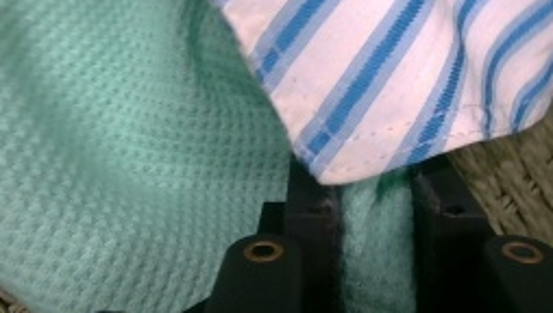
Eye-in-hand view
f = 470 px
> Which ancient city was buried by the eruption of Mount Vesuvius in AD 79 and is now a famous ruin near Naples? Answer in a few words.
Pompeii
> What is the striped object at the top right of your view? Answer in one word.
Cloth
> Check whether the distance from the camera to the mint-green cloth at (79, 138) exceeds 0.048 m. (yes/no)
Yes.
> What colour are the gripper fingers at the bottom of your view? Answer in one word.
Black
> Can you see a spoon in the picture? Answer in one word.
No
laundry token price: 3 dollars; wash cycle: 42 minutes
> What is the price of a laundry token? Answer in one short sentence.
A laundry token costs 3 dollars.
